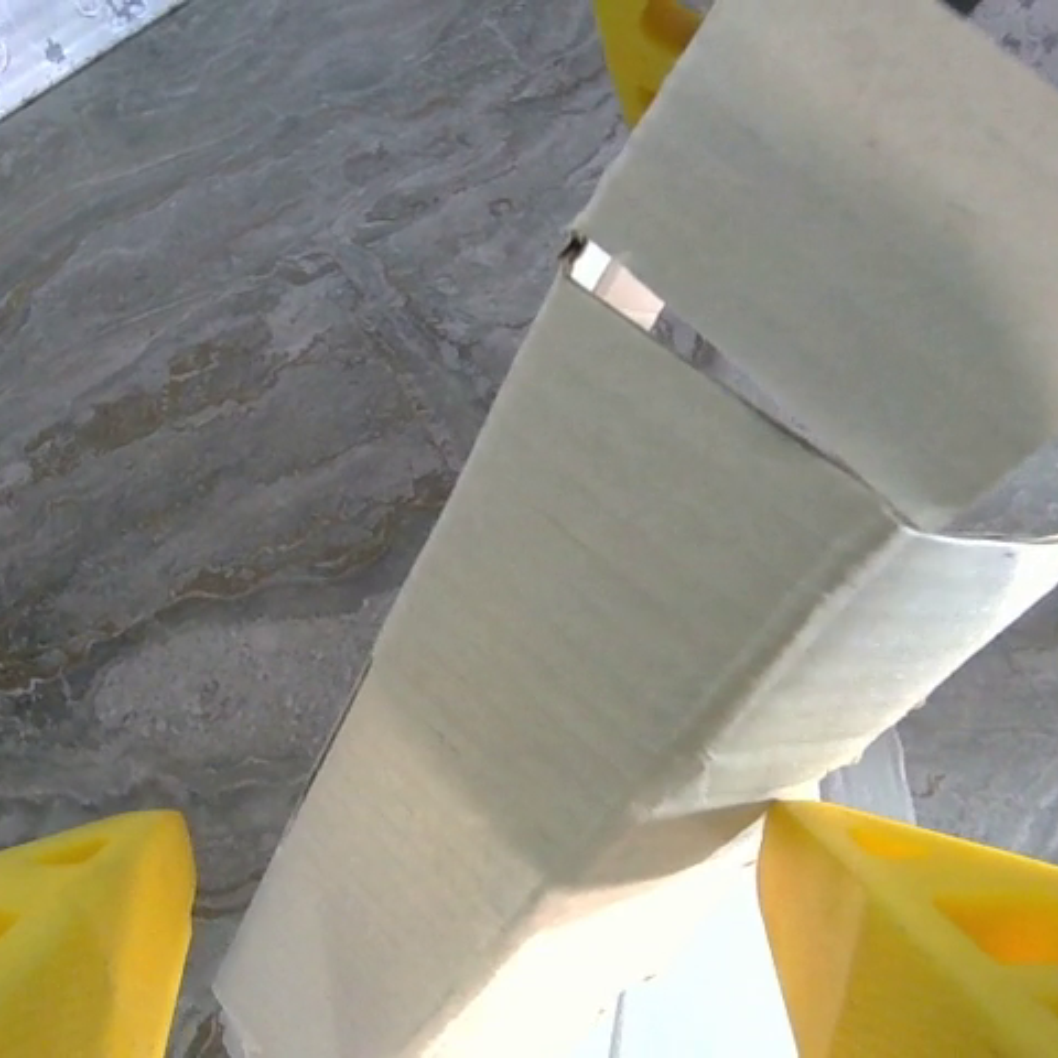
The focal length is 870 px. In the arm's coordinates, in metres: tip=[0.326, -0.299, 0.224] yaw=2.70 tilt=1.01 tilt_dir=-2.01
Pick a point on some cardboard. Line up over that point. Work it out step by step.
Cardboard: at (664, 616)
Where the gripper would land: (470, 855)
Gap right in the picture ≈ 0.015 m
Gap up in the picture ≈ 0.012 m
Picture right, in the arm's axes = (cos(yaw), sin(yaw)) = (cos(2.70), sin(2.70)) = (-0.904, 0.427)
Picture up, in the arm's axes = (-sin(yaw), cos(yaw)) = (-0.427, -0.904)
Move = gap right · picture right + gap up · picture up = 0.015 · (-0.904, 0.427) + 0.012 · (-0.427, -0.904) = (-0.019, -0.004) m
Goal = tip + move = (0.326, -0.299) + (-0.019, -0.004) = (0.307, -0.303) m
Distance to move = √((-0.019)² + (-0.004)²) = 0.019 m
Lined up before moving (within 0.02 m)? 0.019 < 0.02, so yes
